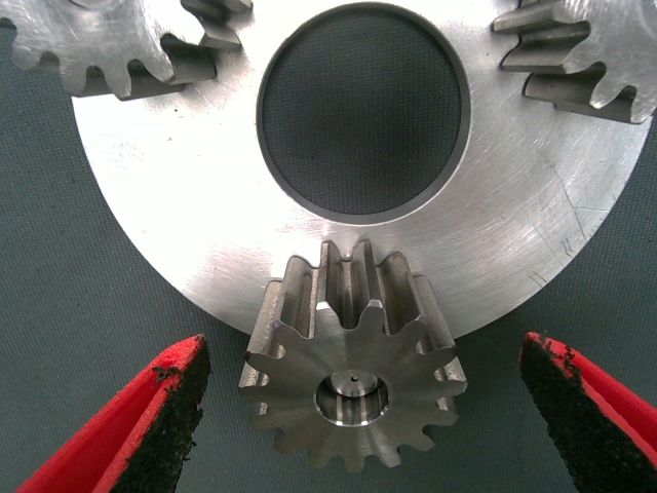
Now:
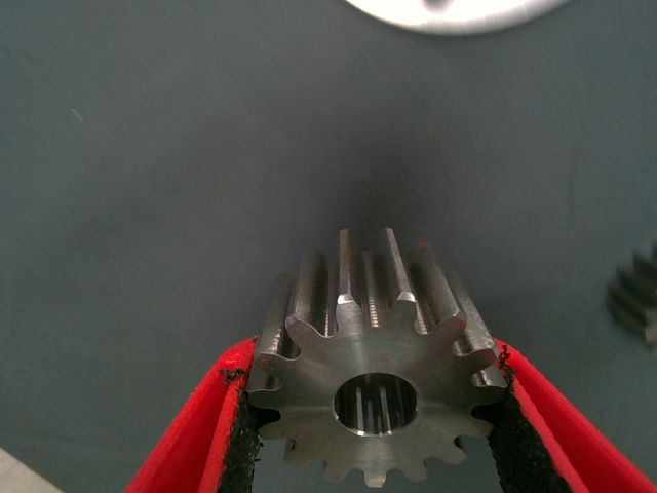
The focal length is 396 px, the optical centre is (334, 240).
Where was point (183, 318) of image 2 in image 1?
out of view
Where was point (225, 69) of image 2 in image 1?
hidden
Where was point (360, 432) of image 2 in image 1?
moved
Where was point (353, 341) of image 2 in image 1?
moved
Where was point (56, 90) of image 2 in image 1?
out of view
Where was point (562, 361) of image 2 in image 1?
out of view
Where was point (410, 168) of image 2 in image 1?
hidden
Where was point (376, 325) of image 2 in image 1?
moved
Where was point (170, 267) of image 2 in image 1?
out of view
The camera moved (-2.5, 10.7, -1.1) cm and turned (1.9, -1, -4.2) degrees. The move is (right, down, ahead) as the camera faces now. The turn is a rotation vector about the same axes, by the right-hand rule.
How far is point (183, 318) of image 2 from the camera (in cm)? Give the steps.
In image 1: out of view, so can't triangulate
Depth ≈ 18.2 cm
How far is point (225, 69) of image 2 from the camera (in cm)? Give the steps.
In image 1: hidden, so can't triangulate
Depth ≈ 14.2 cm
